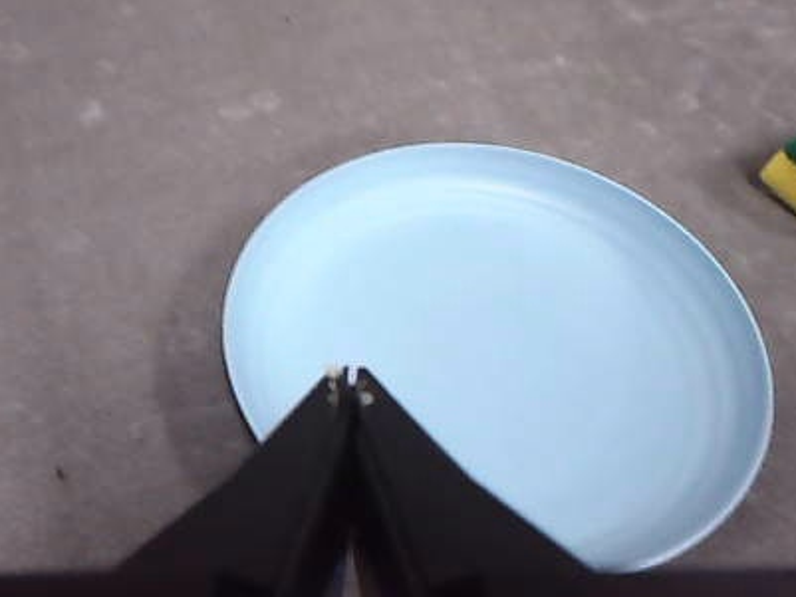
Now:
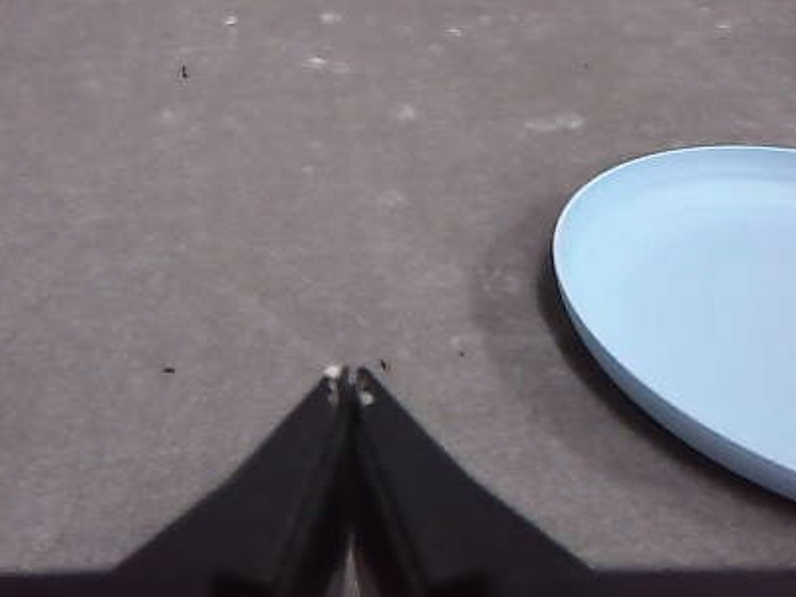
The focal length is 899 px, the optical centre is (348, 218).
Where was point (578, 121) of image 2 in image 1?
[275, 101]
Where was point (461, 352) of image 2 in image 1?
[141, 439]
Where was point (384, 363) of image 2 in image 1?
[60, 471]
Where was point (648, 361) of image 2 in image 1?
hidden
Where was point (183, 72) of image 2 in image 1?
out of view
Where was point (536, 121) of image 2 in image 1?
[231, 107]
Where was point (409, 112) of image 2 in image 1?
[96, 111]
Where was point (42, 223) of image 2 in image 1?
out of view
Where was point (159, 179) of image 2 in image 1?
out of view
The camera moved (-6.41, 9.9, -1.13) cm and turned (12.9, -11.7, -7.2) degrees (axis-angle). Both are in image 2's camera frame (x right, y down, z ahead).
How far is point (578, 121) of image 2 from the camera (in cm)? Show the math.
Match in image 1: (275, 101)
Lens distortion: small
Without the rotation = (275, 101) rotated by (-12.9, 11.7, 7.2) degrees = (462, 308)
Parallax in y = 308 - 121 = 187 px
Pixels from centre = 308 - 218 = 90 px
Depth = (focal length · move down - pixels from centre · move ahead) / parallax = (899 · 9.9 - 90 · (-1.13)) / 187 = (8900.1 - (-101.7)) / 187 = 9001.8 / 187 = 48.1 cm
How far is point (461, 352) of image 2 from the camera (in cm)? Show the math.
Match in image 1: (141, 439)
Lens distortion: small
Without the rotation = (141, 439) rotated by (-12.9, 11.7, 7.2) degrees = (279, 641)
Parallax in y = 641 - 352 = 289 px
Pixels from centre = 641 - 218 = 423 px
Depth = (focal length · move down - pixels from centre · move ahead) / parallax = (899 · 9.9 - 423 · (-1.13)) / 289 = (8900.1 - (-477.99)) / 289 = 9378.09 / 289 = 32.5 cm
